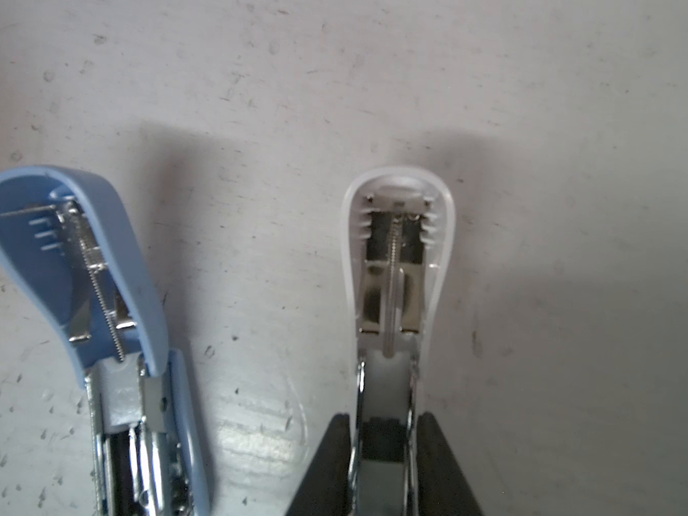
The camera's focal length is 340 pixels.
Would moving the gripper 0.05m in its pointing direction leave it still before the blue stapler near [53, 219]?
No.

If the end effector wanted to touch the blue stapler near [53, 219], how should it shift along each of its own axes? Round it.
It's 9cm left, 5cm up and 3cm forward in the gripper's frame.

